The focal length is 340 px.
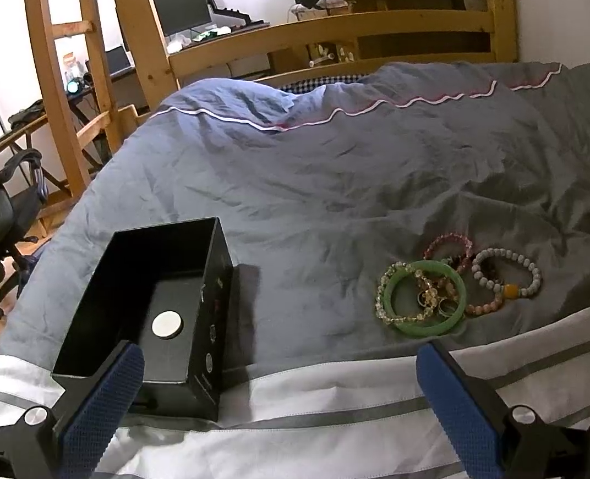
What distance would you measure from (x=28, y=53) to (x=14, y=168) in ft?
4.820

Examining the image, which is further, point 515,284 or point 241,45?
point 241,45

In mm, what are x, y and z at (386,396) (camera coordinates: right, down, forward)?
(66, 112, 220)

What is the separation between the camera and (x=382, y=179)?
17.08 inches

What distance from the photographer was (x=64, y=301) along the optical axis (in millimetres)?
318

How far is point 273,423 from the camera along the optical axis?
21.8 centimetres

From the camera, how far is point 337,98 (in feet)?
2.257

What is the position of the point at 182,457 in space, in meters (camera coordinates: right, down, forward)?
(-0.081, 0.160, 0.202)

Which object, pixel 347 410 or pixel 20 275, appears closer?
pixel 347 410

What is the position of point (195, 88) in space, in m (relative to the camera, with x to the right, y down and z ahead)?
(-0.217, -0.336, 0.677)

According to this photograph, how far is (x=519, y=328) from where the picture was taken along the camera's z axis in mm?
235

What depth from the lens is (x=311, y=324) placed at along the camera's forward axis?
0.289 meters

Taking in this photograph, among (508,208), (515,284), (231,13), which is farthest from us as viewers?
(231,13)

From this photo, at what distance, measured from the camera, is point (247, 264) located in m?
0.369

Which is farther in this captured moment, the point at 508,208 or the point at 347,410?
the point at 508,208

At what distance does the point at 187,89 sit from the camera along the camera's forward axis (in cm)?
67.8

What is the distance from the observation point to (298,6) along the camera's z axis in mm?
1715

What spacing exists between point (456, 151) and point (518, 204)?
0.127 meters

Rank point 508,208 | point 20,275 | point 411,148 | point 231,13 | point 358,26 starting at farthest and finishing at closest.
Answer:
point 231,13, point 20,275, point 358,26, point 411,148, point 508,208

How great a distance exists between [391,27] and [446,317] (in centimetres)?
92.8

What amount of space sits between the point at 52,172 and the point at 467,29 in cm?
282.0

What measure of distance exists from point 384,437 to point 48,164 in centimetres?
286.6

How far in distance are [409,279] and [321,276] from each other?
0.086m
